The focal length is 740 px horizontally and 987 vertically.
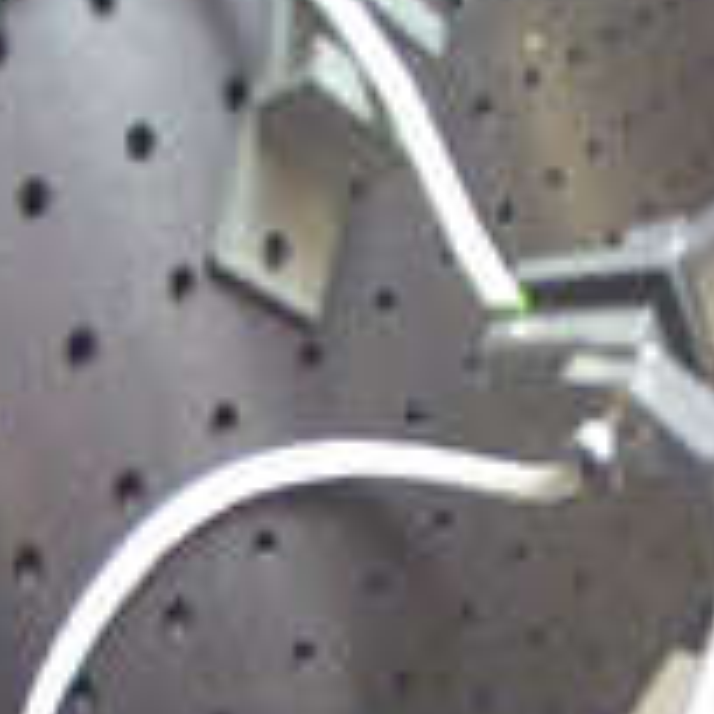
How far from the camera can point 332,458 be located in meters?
0.17

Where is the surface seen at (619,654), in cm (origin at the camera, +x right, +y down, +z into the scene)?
(10.1, 8.7, 26.4)

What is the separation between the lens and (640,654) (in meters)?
0.27

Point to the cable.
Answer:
(430, 171)

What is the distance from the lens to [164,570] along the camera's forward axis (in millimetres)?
157

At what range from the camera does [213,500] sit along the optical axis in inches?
6.20

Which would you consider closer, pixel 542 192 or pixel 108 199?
pixel 108 199

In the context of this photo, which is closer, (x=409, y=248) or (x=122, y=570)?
(x=122, y=570)

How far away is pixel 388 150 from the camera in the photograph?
15.8 centimetres

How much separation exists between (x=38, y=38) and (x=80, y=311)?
44mm

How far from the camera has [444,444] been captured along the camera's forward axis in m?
0.20

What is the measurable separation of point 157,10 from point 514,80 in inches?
4.52

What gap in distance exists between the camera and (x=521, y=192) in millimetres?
221

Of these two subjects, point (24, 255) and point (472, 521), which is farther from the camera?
point (472, 521)

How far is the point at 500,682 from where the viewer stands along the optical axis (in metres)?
0.22

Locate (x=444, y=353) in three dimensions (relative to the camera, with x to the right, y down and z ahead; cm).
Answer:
(2.4, -0.1, 20.4)

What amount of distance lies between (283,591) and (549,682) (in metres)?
0.11

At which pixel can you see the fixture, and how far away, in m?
[290, 178], 0.170 m

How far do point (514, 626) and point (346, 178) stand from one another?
0.401 ft
